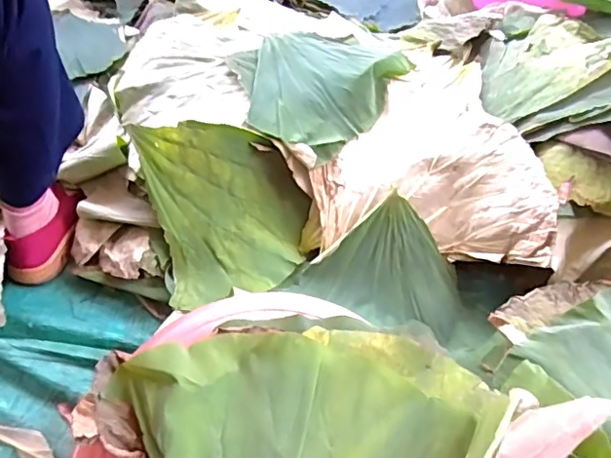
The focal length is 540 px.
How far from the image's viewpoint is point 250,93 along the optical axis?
0.87 m

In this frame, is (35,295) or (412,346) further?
(35,295)

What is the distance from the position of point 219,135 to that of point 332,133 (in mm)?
174

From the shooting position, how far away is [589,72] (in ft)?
2.63

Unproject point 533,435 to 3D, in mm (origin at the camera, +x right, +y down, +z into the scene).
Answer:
(201, 181, 468)

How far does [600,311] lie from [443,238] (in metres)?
0.24

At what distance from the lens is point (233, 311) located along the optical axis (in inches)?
25.22

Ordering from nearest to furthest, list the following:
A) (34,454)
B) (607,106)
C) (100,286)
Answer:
(34,454) → (607,106) → (100,286)

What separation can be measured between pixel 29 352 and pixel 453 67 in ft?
2.63

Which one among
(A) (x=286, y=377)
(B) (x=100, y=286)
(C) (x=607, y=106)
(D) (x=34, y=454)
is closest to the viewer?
(A) (x=286, y=377)

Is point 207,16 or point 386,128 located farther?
point 207,16

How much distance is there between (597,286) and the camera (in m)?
0.68

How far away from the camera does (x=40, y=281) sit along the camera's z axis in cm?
84.8

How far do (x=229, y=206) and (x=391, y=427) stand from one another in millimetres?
436

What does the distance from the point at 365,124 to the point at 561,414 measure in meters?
0.53

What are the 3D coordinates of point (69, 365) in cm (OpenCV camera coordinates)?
(-32.3, 18.8, 76.4)

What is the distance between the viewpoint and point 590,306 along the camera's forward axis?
64.9 centimetres

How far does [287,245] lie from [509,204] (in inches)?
13.18

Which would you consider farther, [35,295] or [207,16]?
[207,16]

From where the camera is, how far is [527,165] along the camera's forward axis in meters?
0.77

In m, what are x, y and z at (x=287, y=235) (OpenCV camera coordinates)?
(-0.027, 0.010, 0.851)

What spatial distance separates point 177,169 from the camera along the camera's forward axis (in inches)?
32.28

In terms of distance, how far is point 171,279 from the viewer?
2.693ft
